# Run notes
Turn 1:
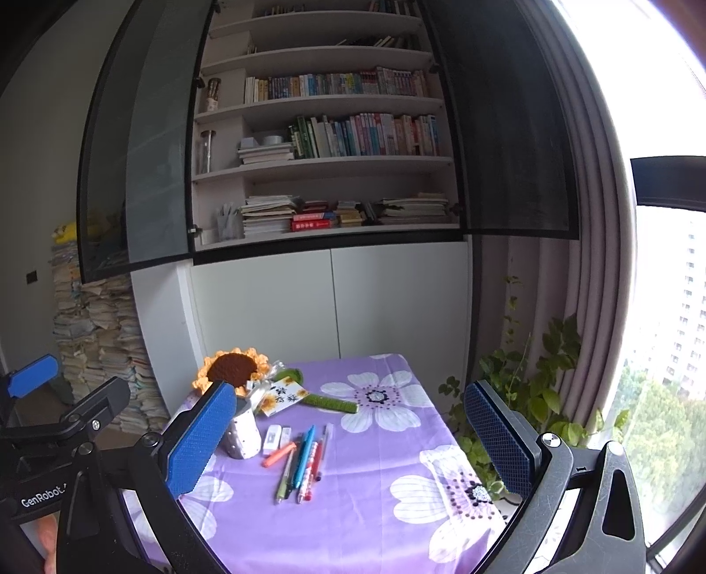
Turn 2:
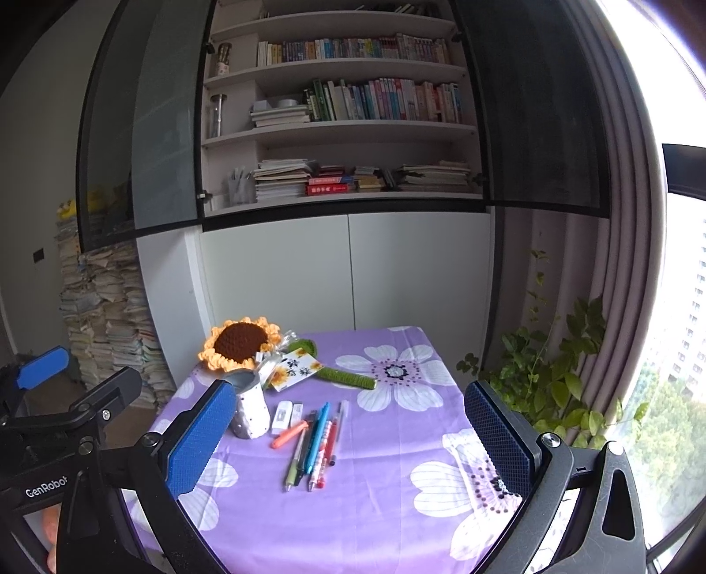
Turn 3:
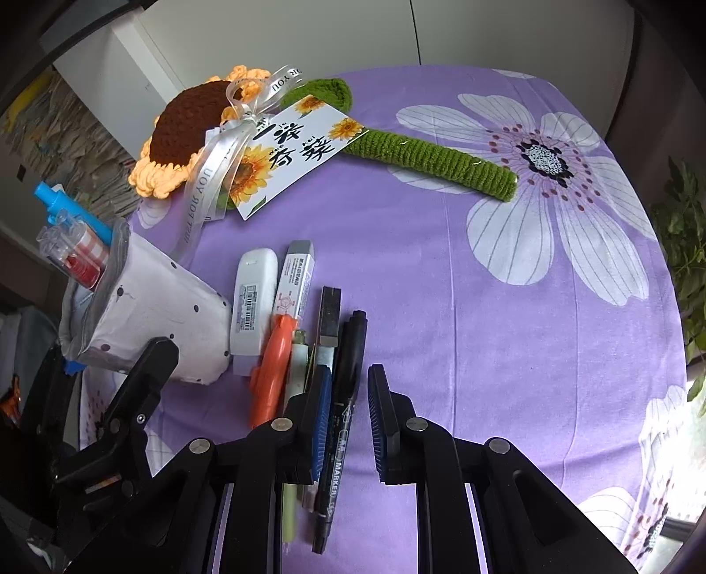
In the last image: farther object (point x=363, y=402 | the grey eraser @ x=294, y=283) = The grey eraser @ x=294, y=283.
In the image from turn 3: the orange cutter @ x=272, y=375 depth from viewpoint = 5.1 inches.
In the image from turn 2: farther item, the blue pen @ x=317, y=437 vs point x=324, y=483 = The blue pen @ x=317, y=437.
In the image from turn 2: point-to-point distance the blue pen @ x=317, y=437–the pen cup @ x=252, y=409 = 4.2 inches.
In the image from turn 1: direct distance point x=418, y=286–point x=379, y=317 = 7.1 inches.
